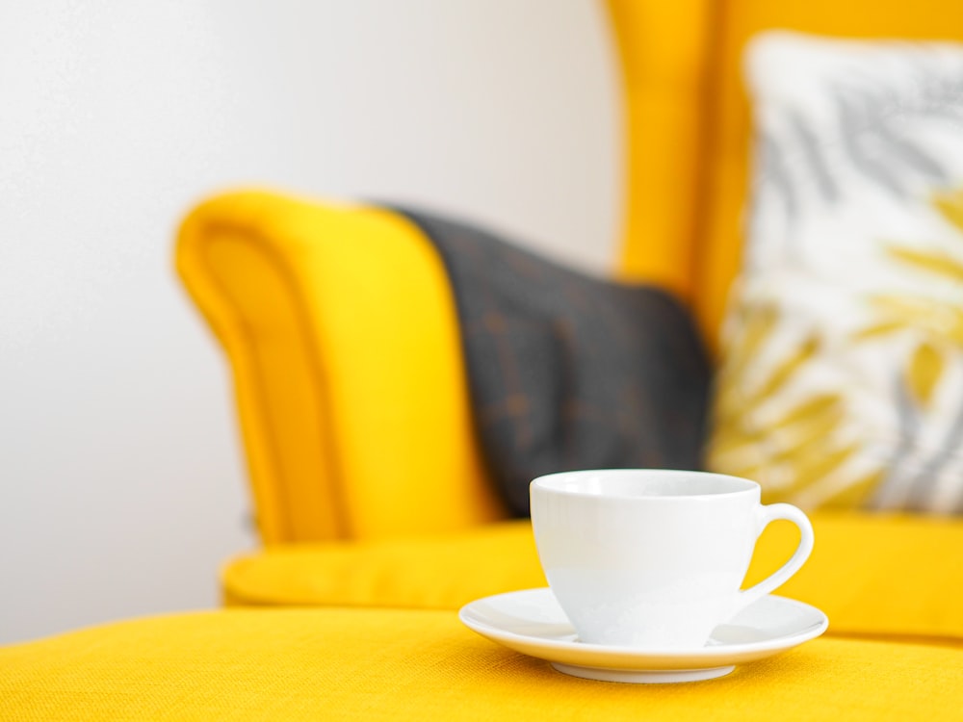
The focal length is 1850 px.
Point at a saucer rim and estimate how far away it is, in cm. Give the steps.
Location: (637, 653)
Edge pixels: (458, 618), (822, 632)
Apparent size = √((822 - 458)² + (632 - 618)²) = 364 px
Real size ≈ 14.2 cm
Depth = focal length × real size / apparent size = 1850 × 14.2 / 364 = 72.2 cm
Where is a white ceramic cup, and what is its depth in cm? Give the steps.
Location: (653, 552)
Edge pixels: (537, 546), (807, 555)
Apparent size = √((807 - 537)² + (555 - 546)²) = 270 px
Real size ≈ 11.0 cm
Depth = focal length × real size / apparent size = 1850 × 11.0 / 270 = 75.4 cm
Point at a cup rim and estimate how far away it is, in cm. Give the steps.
Location: (558, 479)
Edge pixels: (531, 483), (760, 487)
Apparent size = √((760 - 531)² + (487 - 483)²) = 229 px
Real size ≈ 9.7 cm
Depth = focal length × real size / apparent size = 1850 × 9.7 / 229 = 78.4 cm
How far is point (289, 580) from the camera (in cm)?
109.3
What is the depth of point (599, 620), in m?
0.761
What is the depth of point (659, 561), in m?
0.744
